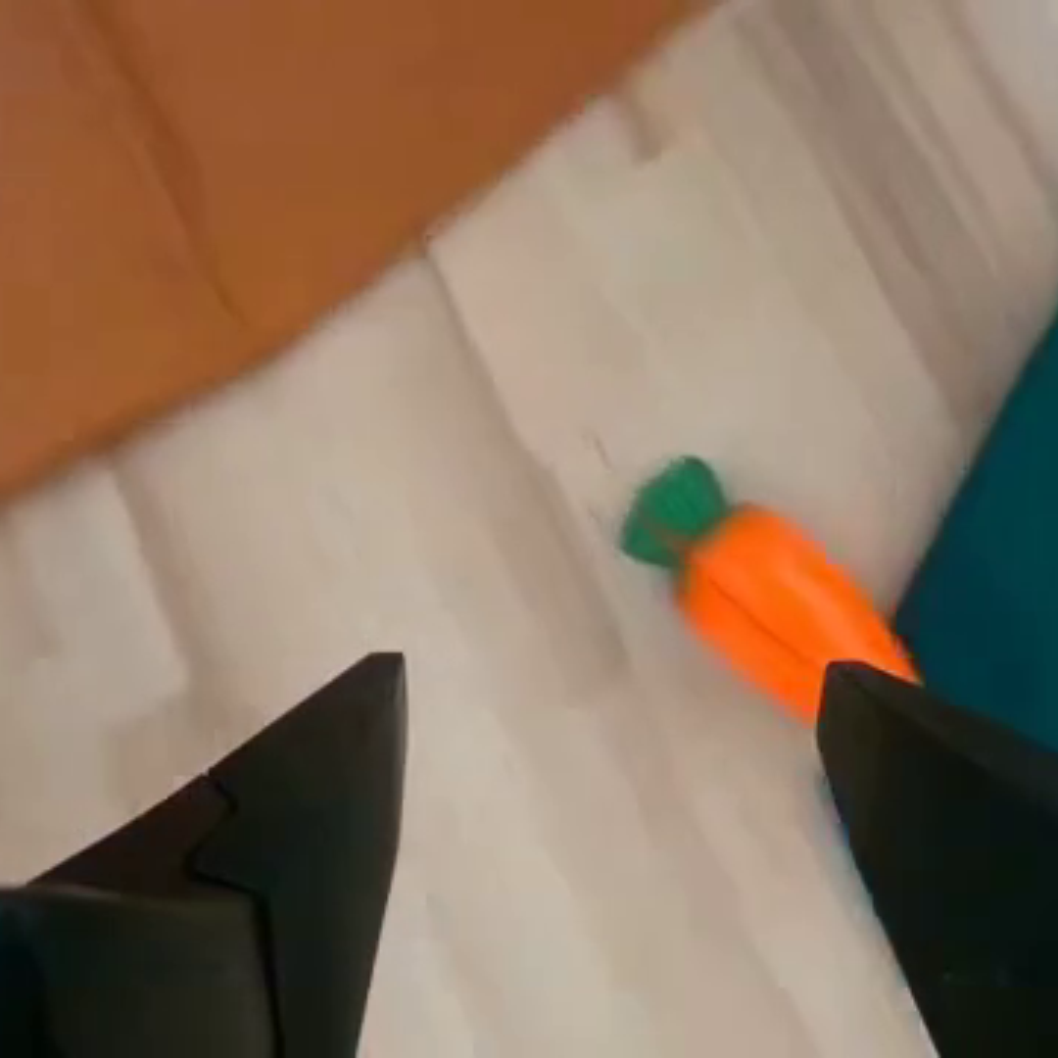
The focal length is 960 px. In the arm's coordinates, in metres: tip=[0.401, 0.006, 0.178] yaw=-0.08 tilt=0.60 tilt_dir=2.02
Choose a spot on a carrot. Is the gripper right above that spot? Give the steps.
Carrot: at (762, 598)
Spot straight below the gripper: (750, 690)
Error right in the picture: about 0.007 m
Error up in the picture: about 0.023 m
Picture right, in the arm's axes = (cos(yaw), sin(yaw)) = (cos(-0.08), sin(-0.08)) = (0.997, -0.080)
Picture up, in the arm's axes = (-sin(yaw), cos(yaw)) = (0.080, 0.997)
Move = error right * picture right + error up * picture up = 0.007 * (0.997, -0.080) + 0.023 * (0.080, 0.997) = (0.009, 0.022) m
Goal = tip + move = (0.401, 0.006) + (0.009, 0.022) = (0.410, 0.028) m
Length of the move = sqrt(0.009^2 + 0.022^2) = 0.024 m
Lined up (within 0.02 m)? 0.024 >= 0.02, so no
